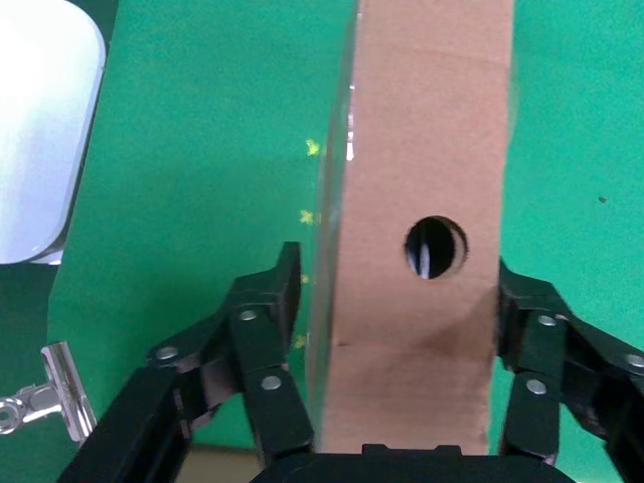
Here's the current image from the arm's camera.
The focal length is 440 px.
what is distance of point x=603, y=112 to the camera
In cm, please. Leave out the unit.
Answer: 38.1
I'd like the distance from the camera to point x=640, y=175. In cm, please. Leave out the unit.
Answer: 37.5
Please tell me the depth of point x=9, y=299 as seen from the camera. In cm, please. Leave out the unit.
Answer: 40.4
camera to point x=590, y=177 distance pls
In cm, please. Leave out the unit.
Answer: 37.6
Please verify whether the lens is less than 71cm from point x=624, y=117. Write 1 for yes and 0 for no.
Answer: 1
70cm — is point x=304, y=68 closer than that to the camera? Write 1 for yes and 0 for no.
Answer: 1
How far from point x=640, y=175 is point x=9, y=299, in cm? Leave out the unit.
Answer: 57.4
